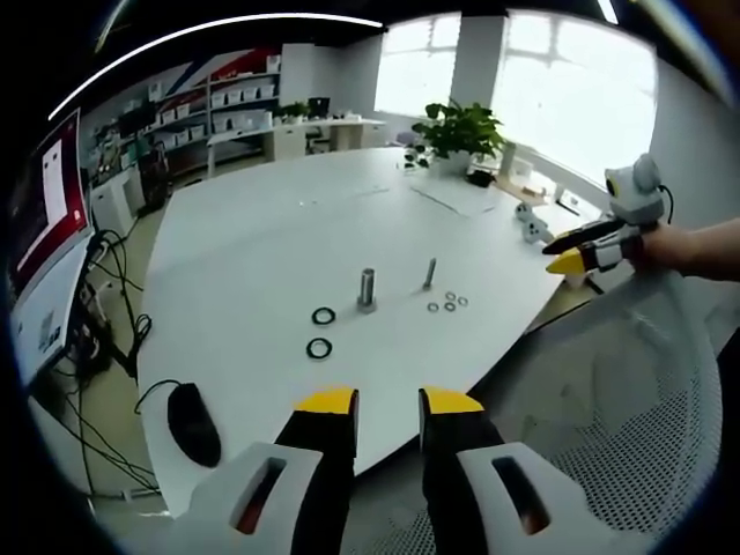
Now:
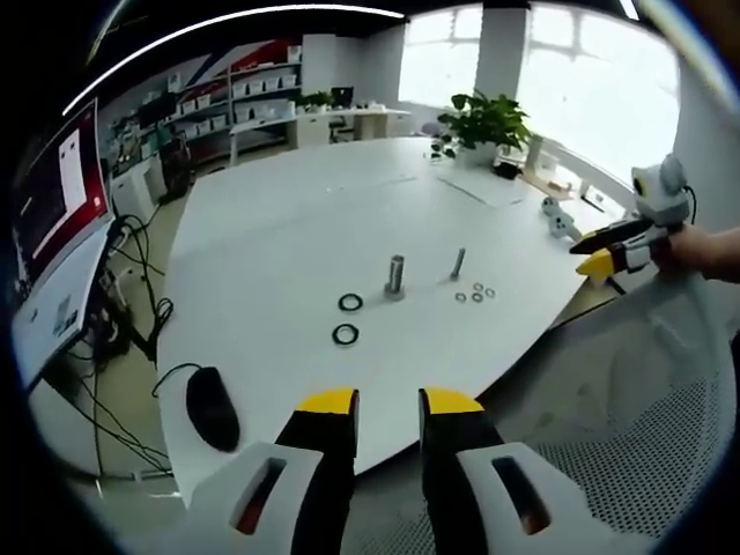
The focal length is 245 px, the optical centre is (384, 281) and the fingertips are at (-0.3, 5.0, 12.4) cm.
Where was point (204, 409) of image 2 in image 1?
[185, 426]
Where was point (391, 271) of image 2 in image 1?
[362, 284]
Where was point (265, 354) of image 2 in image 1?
[242, 369]
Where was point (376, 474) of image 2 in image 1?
[368, 480]
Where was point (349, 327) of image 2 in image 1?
[323, 341]
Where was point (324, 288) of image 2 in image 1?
[299, 301]
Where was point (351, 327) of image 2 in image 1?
[324, 341]
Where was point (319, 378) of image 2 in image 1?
[296, 392]
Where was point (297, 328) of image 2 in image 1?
[272, 343]
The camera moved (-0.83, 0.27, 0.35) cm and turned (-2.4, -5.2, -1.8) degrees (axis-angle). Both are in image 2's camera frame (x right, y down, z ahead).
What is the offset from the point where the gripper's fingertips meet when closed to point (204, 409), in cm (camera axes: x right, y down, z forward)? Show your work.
In image 1: (185, 426)
Lens distortion: too large to triangulate
Depth ~ 19.6 cm
Right of the camera ~ -21.0 cm
Down from the camera ~ 14.9 cm
Offset = (right, down, depth) - fingertips = (-21.0, 14.9, 19.6) - (-0.3, 5.0, 12.4) = (-20.7, 9.9, 7.2) cm
Would the fingertips close on that exact spot? no
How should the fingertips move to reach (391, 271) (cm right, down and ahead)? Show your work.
In image 1: (362, 284)
Lens distortion: small
Without the rotation = (362, 284) rotated by (2.4, 5.2, 1.8) degrees = (384, 273)
Parallax in x = 384 - 391 = -7 px, too small to triangulate
Depth ~ 33.7 cm
Right of the camera = (x - centre x) * depth / focal length = (391 - 384) * 33.7 / 245 = 1.0 cm
Down from the camera = (y - centre y) * depth / focal length = (271 - 281) * 33.7 / 245 = -1.4 cm
Offset = (right, down, depth) - fingertips = (1.0, -1.4, 33.7) - (-0.3, 5.0, 12.4) = (1.3, -6.4, 21.3) cm
Would the fingertips close on that exact spot? no
